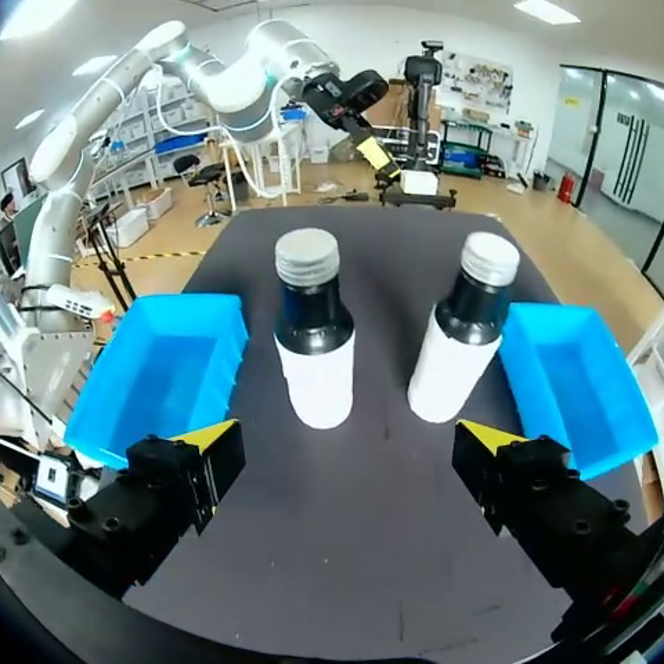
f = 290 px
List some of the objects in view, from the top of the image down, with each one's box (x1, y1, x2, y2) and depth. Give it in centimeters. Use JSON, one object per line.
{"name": "cardboard box", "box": [365, 79, 441, 130], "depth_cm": 302.9}
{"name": "white storage bin", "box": [181, 100, 206, 119], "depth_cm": 262.9}
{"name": "white storage bin", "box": [310, 147, 329, 165], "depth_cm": 345.6}
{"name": "black office chair", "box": [173, 155, 230, 227], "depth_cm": 200.7}
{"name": "red fire extinguisher", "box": [557, 173, 575, 203], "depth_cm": 303.7}
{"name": "white storage bin", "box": [145, 187, 173, 220], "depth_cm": 240.0}
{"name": "white storage bin", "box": [107, 208, 149, 248], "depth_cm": 197.3}
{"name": "black and white bottle", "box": [275, 228, 356, 429], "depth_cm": 19.7}
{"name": "black and white bottle", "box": [408, 232, 520, 423], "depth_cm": 21.2}
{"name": "blue plastic bin", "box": [65, 295, 248, 469], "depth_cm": 31.9}
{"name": "blue plastic bin", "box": [499, 303, 658, 480], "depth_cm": 32.7}

